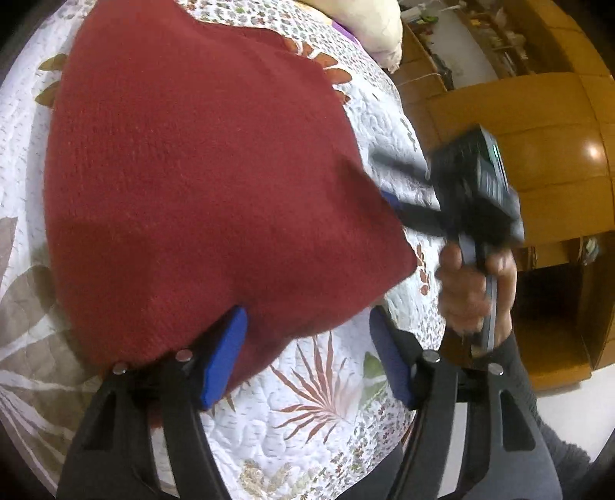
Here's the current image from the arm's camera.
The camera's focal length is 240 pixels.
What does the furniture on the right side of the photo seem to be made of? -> It seems to be made of varnished brown wood.
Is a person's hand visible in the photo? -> Yes, a hand is visible on the right, gripping a black device.
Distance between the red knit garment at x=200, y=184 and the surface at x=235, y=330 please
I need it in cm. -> 7.6
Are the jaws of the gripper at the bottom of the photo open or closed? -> The gripper's jaws are open, with a gap between them.
